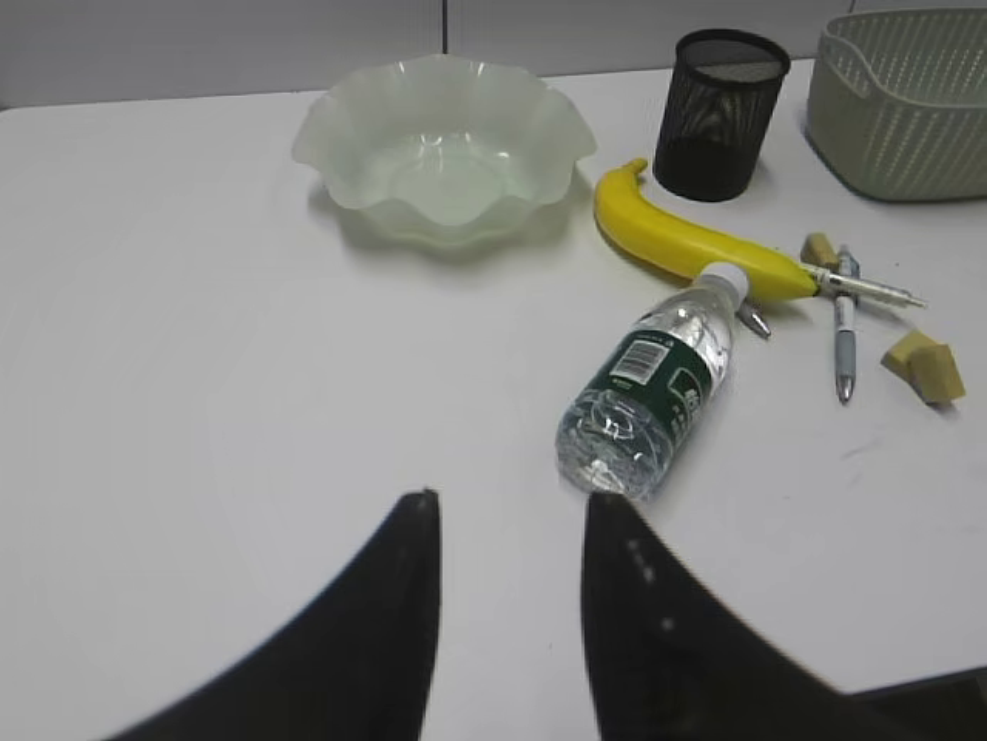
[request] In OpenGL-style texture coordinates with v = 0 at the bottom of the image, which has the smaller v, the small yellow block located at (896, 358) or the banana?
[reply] the small yellow block
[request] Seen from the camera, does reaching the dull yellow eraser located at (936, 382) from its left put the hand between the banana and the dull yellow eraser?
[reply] yes
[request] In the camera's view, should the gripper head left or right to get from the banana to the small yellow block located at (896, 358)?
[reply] right
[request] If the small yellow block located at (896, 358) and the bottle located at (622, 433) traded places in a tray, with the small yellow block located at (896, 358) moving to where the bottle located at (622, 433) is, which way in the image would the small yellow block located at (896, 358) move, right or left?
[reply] left
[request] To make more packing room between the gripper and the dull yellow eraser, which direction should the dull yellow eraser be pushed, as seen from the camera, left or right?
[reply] right
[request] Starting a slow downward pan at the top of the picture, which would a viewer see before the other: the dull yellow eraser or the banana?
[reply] the banana
